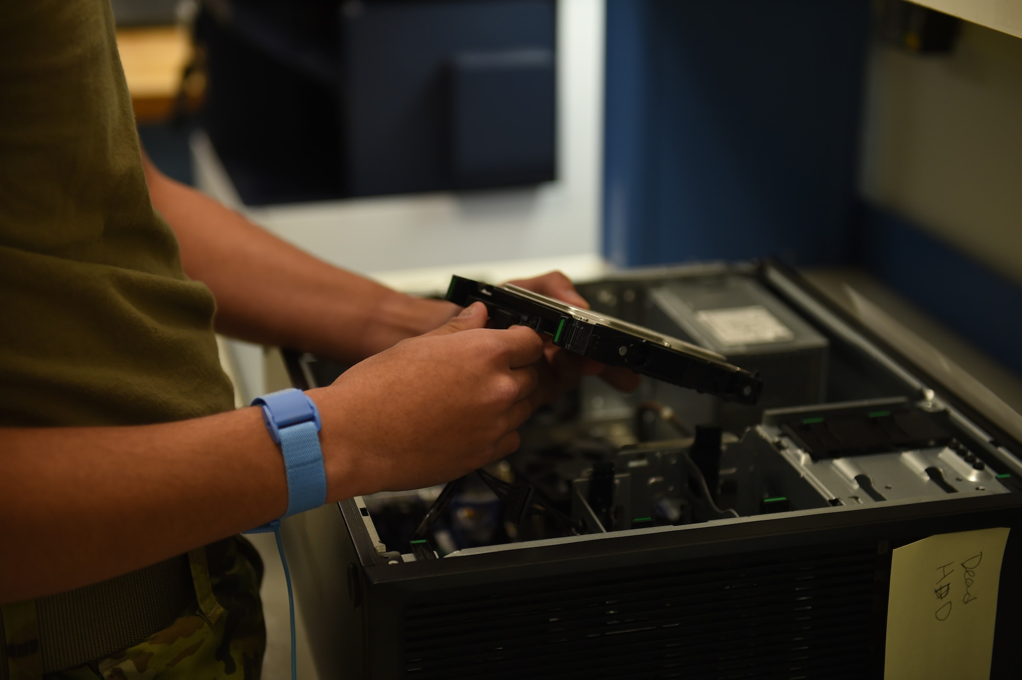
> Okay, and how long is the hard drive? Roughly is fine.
about 15cm
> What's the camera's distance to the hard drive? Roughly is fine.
about 73cm
